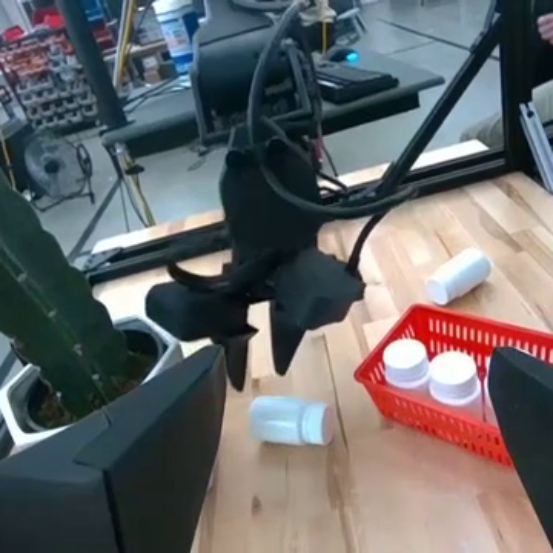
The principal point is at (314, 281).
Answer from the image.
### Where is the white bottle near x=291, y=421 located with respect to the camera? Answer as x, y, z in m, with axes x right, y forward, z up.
(-0.019, 0.404, -0.114)

